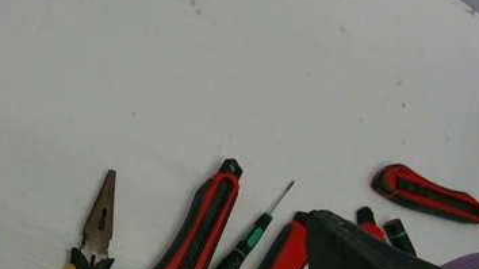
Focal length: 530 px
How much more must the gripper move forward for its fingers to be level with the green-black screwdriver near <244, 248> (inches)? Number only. 5.6
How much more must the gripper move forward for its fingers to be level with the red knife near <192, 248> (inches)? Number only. 5.0
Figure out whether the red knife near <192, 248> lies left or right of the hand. right
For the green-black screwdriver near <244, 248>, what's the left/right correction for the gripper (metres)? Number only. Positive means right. +0.071
